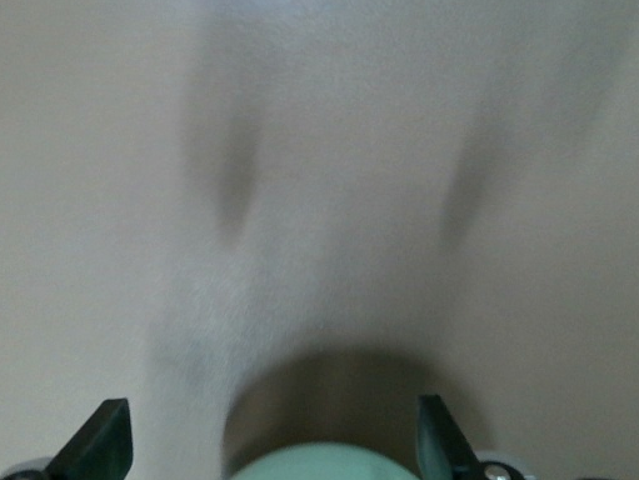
Measure how much further back the spot at pixel (298, 364) is relative to the spot at pixel (324, 89). Approximately 4.0cm.
distance camera the spot at pixel (562, 3) Approximately 17.4cm.
At what distance from the camera does the spot at pixel (289, 199) appear? Approximately 20.2cm.
What depth does the camera see the spot at pixel (125, 175) at? Approximately 20.1cm.
